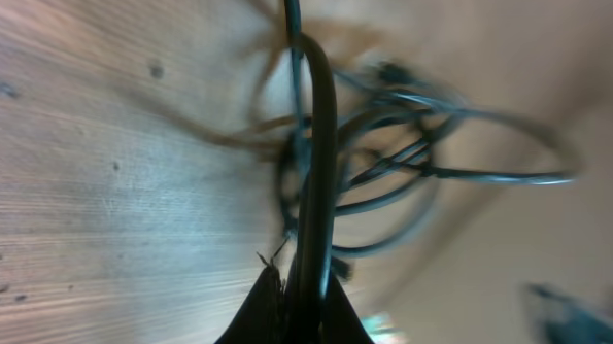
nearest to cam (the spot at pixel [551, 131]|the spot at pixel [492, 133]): The spot at pixel [492, 133].
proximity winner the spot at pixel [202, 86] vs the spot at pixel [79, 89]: The spot at pixel [79, 89].
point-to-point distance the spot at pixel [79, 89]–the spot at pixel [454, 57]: 0.259 m.
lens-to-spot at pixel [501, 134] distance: 0.509 m.
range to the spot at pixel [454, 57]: 0.268 m.
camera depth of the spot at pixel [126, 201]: 0.167 m.
